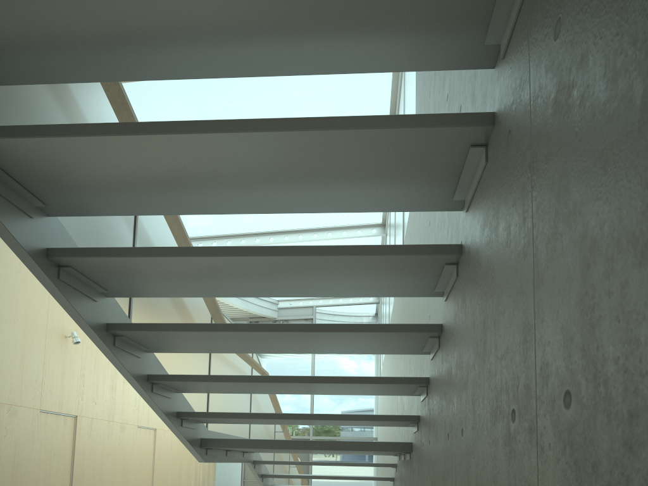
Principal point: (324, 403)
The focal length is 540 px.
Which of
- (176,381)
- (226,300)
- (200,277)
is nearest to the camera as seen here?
(200,277)

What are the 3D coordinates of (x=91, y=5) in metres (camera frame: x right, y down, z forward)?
(-0.54, -0.93, 1.25)

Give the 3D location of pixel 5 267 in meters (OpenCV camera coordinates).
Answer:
(-3.85, -1.64, 6.50)

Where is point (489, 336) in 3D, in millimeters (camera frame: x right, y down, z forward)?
(440, -180, 1431)

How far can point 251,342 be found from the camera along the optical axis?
2.60 m

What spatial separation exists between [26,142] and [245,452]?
3.90 m

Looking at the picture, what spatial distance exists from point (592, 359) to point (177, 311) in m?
3.01

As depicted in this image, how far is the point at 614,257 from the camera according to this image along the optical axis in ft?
2.33

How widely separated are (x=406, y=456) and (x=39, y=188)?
3.10 m

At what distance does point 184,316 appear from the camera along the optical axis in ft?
11.7

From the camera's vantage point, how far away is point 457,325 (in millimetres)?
1948

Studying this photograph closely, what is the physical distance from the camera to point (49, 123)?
203 cm

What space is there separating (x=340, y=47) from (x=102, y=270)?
48.7 inches

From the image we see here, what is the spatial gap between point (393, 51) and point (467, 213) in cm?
57

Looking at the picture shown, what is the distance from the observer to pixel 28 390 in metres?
6.97

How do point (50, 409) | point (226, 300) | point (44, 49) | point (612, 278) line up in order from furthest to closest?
point (226, 300) > point (50, 409) > point (44, 49) > point (612, 278)

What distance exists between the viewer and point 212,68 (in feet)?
4.72

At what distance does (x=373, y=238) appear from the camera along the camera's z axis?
11.6 metres

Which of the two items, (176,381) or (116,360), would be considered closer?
(116,360)

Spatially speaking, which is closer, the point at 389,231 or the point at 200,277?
the point at 200,277

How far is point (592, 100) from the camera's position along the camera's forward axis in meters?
0.79

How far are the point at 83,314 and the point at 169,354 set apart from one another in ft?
3.44

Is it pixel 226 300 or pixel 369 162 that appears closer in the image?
pixel 369 162
